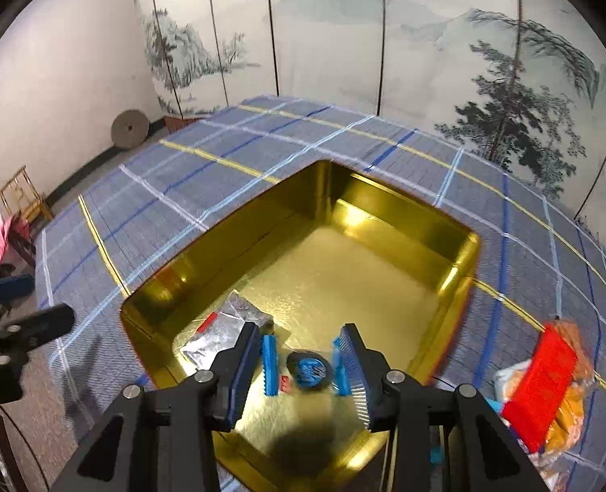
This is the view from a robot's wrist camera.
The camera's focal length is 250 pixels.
**What's the z-distance of the gold tin near <384, 210> from the camera?**
0.231 m.

**What's the z-distance of the silver packet near <219, 331> from the camera?**
0.146 m.

**What's the z-distance of point <508, 274> from the camera?**
0.199 m.

**What's the z-distance of the blue snack packet near <308, 372> from the camera?**
0.135 m.

**What's the z-distance of point <100, 343> from the camera?**
0.160 m.

**What's the z-distance of point <245, 207> from the camera?**
0.196 m.

**Point <229, 449> or point <454, 402>, which one's closer?**
Point <454, 402>.

